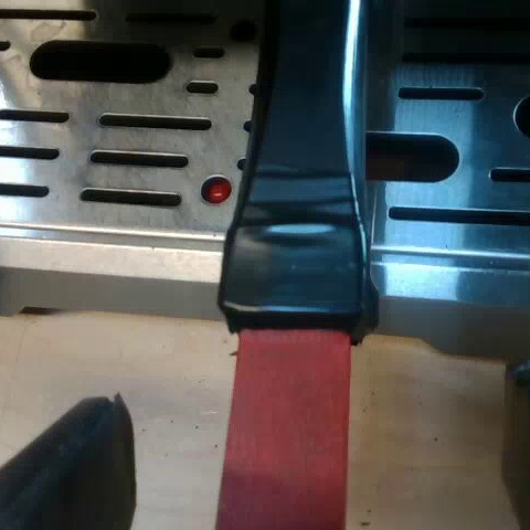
the handle camera distance: 11.7 centimeters
width across the small red float: 1.1 centimeters
